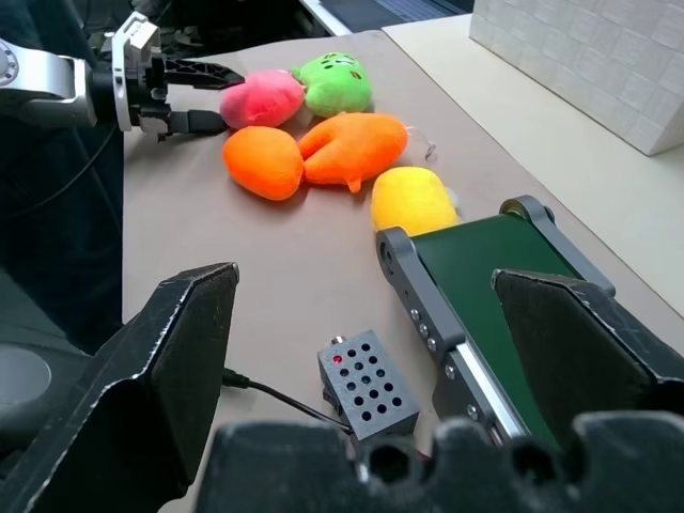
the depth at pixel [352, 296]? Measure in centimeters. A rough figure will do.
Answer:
Maybe 32 centimeters.
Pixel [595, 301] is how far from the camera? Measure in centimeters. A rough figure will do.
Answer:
Somewhere near 7 centimeters.
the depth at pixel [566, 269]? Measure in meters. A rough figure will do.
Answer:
Approximately 0.26 meters.
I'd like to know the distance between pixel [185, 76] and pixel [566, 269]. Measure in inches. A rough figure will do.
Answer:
It's about 15 inches.
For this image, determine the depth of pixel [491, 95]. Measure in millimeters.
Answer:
Around 544 millimeters.
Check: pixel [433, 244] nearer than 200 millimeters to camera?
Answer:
no
